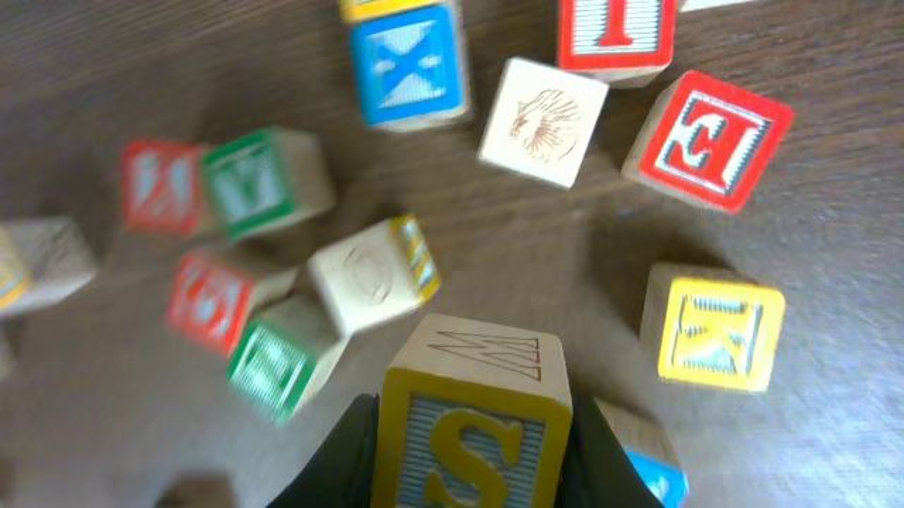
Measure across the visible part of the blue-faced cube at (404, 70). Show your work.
Physical span ~ 3.3 cm
Opposite edges: (358, 78), (462, 61)
Apparent span = sqrt((462 - 358)**2 + (78 - 61)**2) = 105 px
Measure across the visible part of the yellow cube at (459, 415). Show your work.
Physical span ~ 2.8 cm
Opposite edges: (381, 408), (568, 427)
Apparent span = sqrt((568 - 381)**2 + (427 - 408)**2) = 188 px
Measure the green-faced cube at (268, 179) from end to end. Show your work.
Physical span ~ 4.2 cm
Opposite edges: (211, 199), (322, 162)
Apparent span = sqrt((322 - 211)**2 + (199 - 162)**2) = 117 px
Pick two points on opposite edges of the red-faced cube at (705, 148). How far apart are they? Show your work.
Physical span ~ 3.2 cm
Opposite edges: (684, 199), (732, 85)
Apparent span = sqrt((732 - 684)**2 + (199 - 85)**2) = 124 px
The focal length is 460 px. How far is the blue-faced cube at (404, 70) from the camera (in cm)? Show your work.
Distance from the camera = focal length * physical span / apparent span = 460 * 3.3 / 105 = 14.5 cm
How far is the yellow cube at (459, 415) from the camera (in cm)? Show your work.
Distance from the camera = focal length * physical span / apparent span = 460 * 2.8 / 188 = 6.9 cm
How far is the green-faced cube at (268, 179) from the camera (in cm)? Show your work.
Distance from the camera = focal length * physical span / apparent span = 460 * 4.2 / 117 = 16.5 cm
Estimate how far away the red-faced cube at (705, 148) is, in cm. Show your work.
Distance from the camera = focal length * physical span / apparent span = 460 * 3.2 / 124 = 11.9 cm
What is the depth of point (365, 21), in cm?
14.1
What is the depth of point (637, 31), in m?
0.125
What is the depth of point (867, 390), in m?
0.155
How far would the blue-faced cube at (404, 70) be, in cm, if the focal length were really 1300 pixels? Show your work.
Distance from the camera = focal length * physical span / apparent span = 1300 * 3.3 / 105 = 40.9 cm
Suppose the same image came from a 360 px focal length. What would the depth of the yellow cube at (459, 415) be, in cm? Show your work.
Distance from the camera = focal length * physical span / apparent span = 360 * 2.8 / 188 = 5.4 cm
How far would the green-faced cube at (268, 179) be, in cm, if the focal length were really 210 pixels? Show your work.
Distance from the camera = focal length * physical span / apparent span = 210 * 4.2 / 117 = 7.5 cm
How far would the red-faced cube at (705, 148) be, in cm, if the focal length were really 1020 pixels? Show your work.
Distance from the camera = focal length * physical span / apparent span = 1020 * 3.2 / 124 = 26.3 cm
